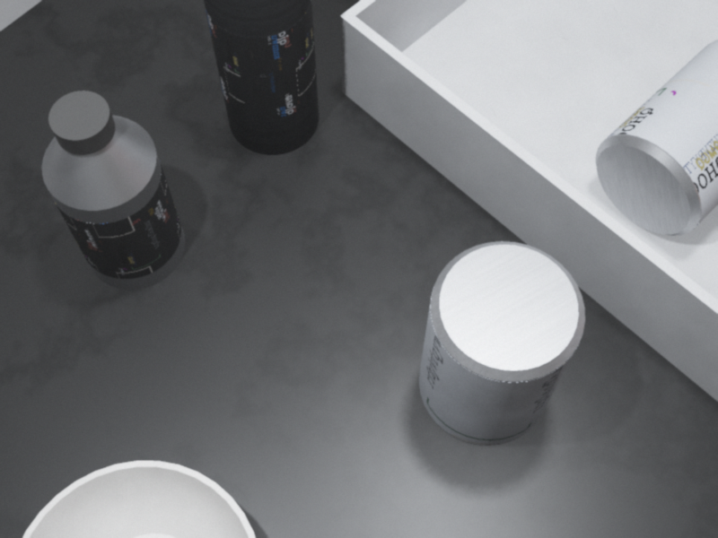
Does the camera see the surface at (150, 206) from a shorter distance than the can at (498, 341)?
No
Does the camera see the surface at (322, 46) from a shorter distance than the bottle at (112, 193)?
No
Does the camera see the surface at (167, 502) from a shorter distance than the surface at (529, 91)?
Yes
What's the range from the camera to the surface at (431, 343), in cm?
47.8 cm
